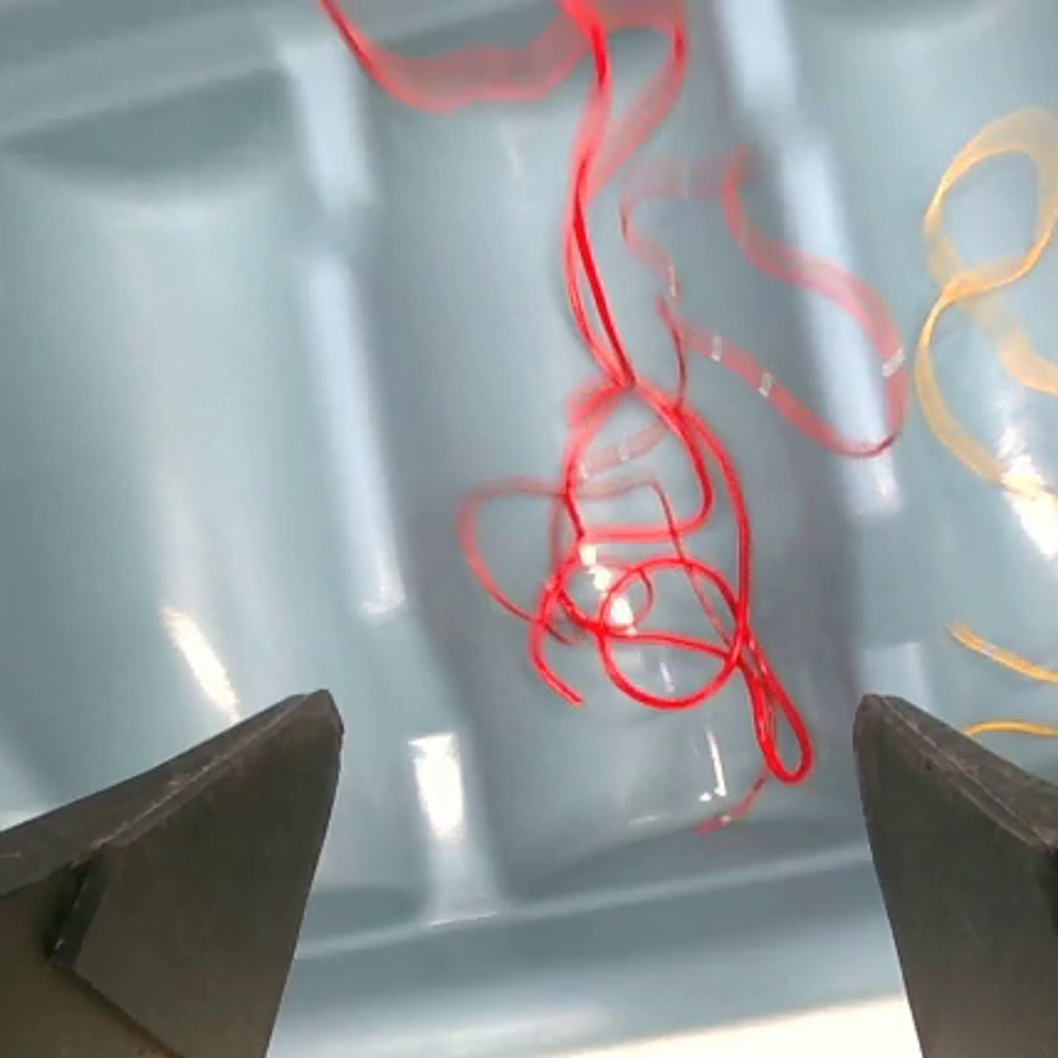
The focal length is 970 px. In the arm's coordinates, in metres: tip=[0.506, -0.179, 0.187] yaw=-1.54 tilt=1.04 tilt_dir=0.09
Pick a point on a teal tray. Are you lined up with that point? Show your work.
Teal tray: pixel (132, 372)
Spot straight below the gripper: (669, 729)
Offset right in the picture ≈ -0.170 m
Offset up in the picture ≈ 0.115 m
Picture right, in the arm's axes = (cos(yaw), sin(yaw)) = (cos(-1.54), sin(-1.54)) = (0.031, -1.000)
Picture up, in the arm's axes = (-sin(yaw), cos(yaw)) = (1.000, 0.031)
Move = offset right × picture right + offset up × picture up = -0.170 × (0.031, -1.000) + 0.115 × (1.000, 0.031) = (0.110, 0.174) m
Target = tip + move = (0.506, -0.179) + (0.110, 0.174) = (0.616, -0.005) m
Length of the move = √(0.110² + 0.174²) = 0.206 m
Lined up (within 0.02 m)? 0.206 ≥ 0.02, so no
